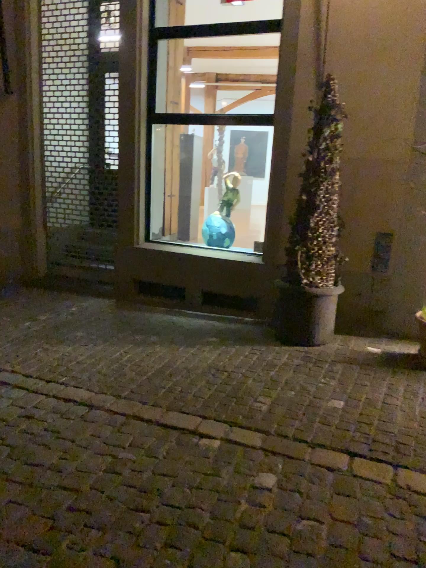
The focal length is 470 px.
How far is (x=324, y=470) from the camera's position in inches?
93.7

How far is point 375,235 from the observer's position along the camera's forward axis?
4238 millimetres

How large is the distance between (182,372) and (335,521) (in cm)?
169

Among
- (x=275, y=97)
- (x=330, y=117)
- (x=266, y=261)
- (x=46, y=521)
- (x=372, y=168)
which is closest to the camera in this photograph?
(x=46, y=521)

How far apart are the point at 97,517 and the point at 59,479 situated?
359 mm

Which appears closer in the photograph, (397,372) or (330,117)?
(397,372)

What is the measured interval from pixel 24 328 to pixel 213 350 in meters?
1.88

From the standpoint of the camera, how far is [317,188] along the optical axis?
3.87m

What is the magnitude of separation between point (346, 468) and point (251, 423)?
613 mm

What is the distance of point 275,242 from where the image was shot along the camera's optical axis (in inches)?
184

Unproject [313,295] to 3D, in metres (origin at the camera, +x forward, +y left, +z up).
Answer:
(3.92, -0.84, -0.14)

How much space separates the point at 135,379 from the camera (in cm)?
339

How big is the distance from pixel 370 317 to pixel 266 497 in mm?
2597

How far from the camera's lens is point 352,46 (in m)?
4.04

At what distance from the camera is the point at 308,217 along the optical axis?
396 centimetres

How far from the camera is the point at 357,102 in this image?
4102 mm

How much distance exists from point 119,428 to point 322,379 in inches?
57.4

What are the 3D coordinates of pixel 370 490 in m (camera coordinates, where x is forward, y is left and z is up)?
(2.24, -0.75, -1.01)

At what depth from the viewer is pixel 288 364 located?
11.8 ft

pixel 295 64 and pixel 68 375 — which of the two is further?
pixel 295 64

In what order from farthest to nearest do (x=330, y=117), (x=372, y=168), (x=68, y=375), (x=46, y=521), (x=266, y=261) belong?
1. (x=266, y=261)
2. (x=372, y=168)
3. (x=330, y=117)
4. (x=68, y=375)
5. (x=46, y=521)

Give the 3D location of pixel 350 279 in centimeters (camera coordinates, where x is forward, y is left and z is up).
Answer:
(439, -130, -2)

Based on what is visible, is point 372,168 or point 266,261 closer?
point 372,168
